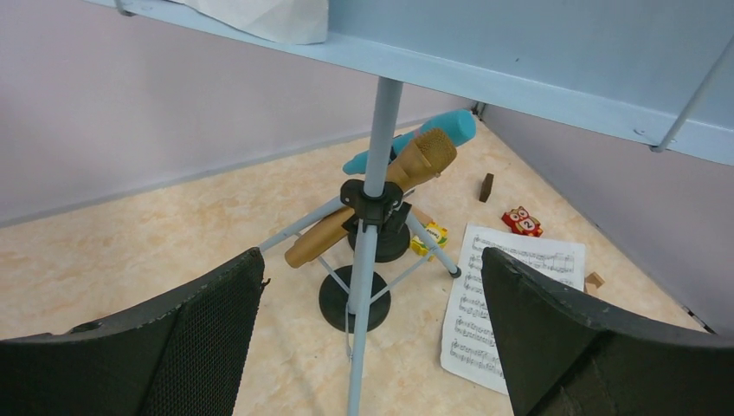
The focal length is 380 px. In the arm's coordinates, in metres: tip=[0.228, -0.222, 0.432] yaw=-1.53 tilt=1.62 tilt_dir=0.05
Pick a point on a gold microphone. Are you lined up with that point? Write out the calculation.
Gold microphone: at (407, 169)
Where the gripper would land if it went straight down: below the image
Offset right in the image ≈ 0.051 m
Offset up in the image ≈ 0.206 m
Image right, in the arm's axes = (cos(yaw), sin(yaw)) = (cos(-1.53), sin(-1.53)) = (0.041, -0.999)
Image up, in the arm's axes = (-sin(yaw), cos(yaw)) = (0.999, 0.041)
Move = offset right × image right + offset up × image up = 0.051 × (0.041, -0.999) + 0.206 × (0.999, 0.041) = (0.208, -0.043) m
Target = tip + move = (0.228, -0.222) + (0.208, -0.043) = (0.436, -0.265) m
Length of the move = √(0.208² + (-0.043)²) = 0.212 m
Lined up (within 0.02 m)? 0.212 ≥ 0.02, so no
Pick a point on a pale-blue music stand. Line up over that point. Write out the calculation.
Pale-blue music stand: at (381, 130)
Where the gripper would land if it went straight down: below the image
Offset right in the image ≈ 0.014 m
Offset up in the image ≈ 0.166 m
Image right, in the arm's axes = (cos(yaw), sin(yaw)) = (cos(-1.53), sin(-1.53)) = (0.041, -0.999)
Image up, in the arm's axes = (-sin(yaw), cos(yaw)) = (0.999, 0.041)
Move = offset right × image right + offset up × image up = 0.014 × (0.041, -0.999) + 0.166 × (0.999, 0.041) = (0.166, -0.007) m
Target = tip + move = (0.228, -0.222) + (0.166, -0.007) = (0.394, -0.229) m
Length of the move = √(0.166² + (-0.007)²) = 0.166 m
Already lined up (within 0.02 m)? 0.166 ≥ 0.02, so no
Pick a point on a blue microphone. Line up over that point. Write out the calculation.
Blue microphone: at (460, 126)
Where the gripper would land if it went straight down: below the image
Offset right in the image ≈ 0.113 m
Offset up in the image ≈ 0.273 m
Image right, in the arm's axes = (cos(yaw), sin(yaw)) = (cos(-1.53), sin(-1.53)) = (0.041, -0.999)
Image up, in the arm's axes = (-sin(yaw), cos(yaw)) = (0.999, 0.041)
Move = offset right × image right + offset up × image up = 0.113 × (0.041, -0.999) + 0.273 × (0.999, 0.041) = (0.277, -0.102) m
Target = tip + move = (0.228, -0.222) + (0.277, -0.102) = (0.505, -0.324) m
Length of the move = √(0.277² + (-0.102)²) = 0.295 m
Already lined up (within 0.02 m)? 0.295 ≥ 0.02, so no
